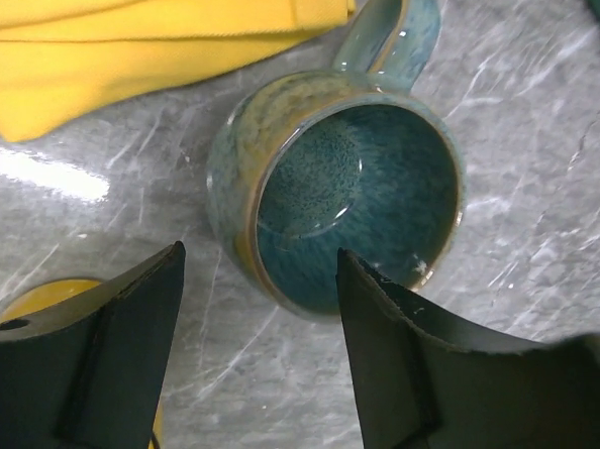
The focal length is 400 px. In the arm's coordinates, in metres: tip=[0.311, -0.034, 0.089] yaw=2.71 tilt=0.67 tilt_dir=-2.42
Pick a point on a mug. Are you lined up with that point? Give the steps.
Mug: pixel (329, 160)
Where the gripper would land, going straight down: (259, 256)
Error right in the image ≈ 0.055 m
Error up in the image ≈ 0.026 m
Image right, in the arm's axes = (cos(yaw), sin(yaw)) = (cos(2.71), sin(2.71)) = (-0.908, 0.418)
Image up, in the arm's axes = (-sin(yaw), cos(yaw)) = (-0.418, -0.908)
Move = error right × image right + error up × image up = 0.055 × (-0.908, 0.418) + 0.026 × (-0.418, -0.908) = (-0.061, -0.001) m
Target = tip + move = (0.311, -0.034) + (-0.061, -0.001) = (0.250, -0.035) m
Distance to move = √((-0.061)² + (-0.001)²) = 0.061 m
Lined up (within 0.02 m)? 0.061 ≥ 0.02, so no
